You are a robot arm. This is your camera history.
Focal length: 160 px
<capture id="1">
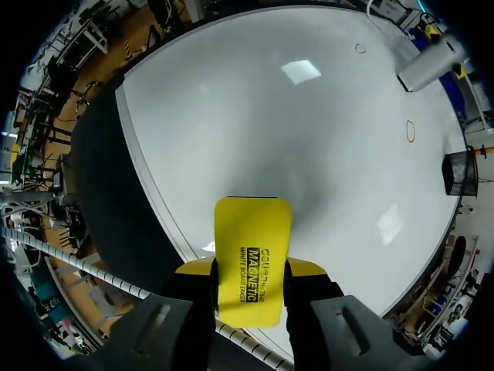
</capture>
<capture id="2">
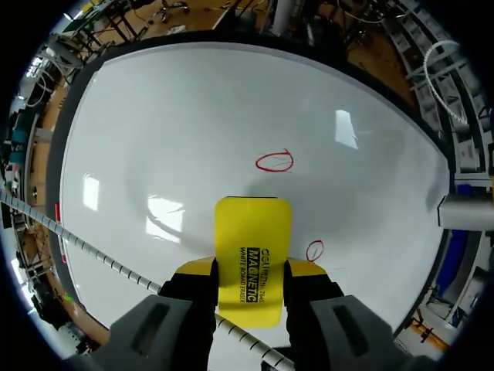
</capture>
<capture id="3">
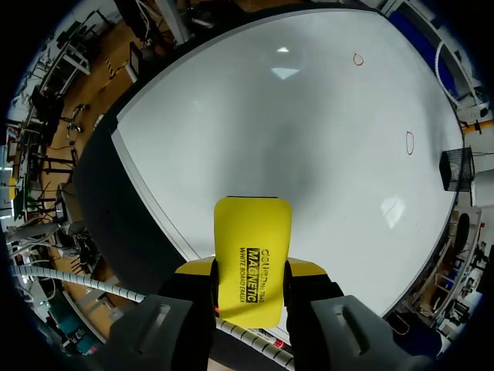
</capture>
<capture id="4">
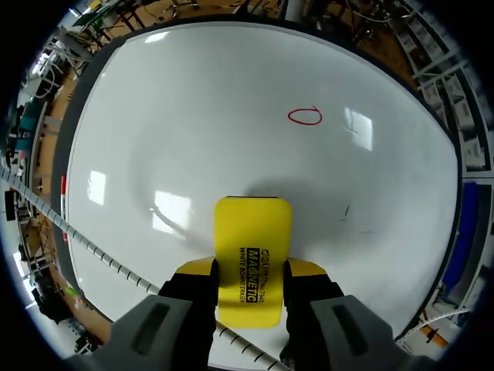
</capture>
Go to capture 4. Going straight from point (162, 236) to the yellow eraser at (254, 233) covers 4.8 inches.
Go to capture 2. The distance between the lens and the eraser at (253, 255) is 3.5 inches.
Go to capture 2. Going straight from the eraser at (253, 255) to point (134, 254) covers 6.6 inches.
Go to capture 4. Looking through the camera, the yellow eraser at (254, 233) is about 3.6 inches away.
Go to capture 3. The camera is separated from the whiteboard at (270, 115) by 6.5 inches.
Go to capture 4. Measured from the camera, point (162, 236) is 6.1 inches away.
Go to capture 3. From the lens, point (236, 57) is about 6.4 inches away.
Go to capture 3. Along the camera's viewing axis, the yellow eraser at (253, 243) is 3.5 inches out.
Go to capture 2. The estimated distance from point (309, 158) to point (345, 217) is 3.2 inches.
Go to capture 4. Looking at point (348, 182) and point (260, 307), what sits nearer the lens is point (260, 307).
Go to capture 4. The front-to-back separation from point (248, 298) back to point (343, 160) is 2.5 inches.
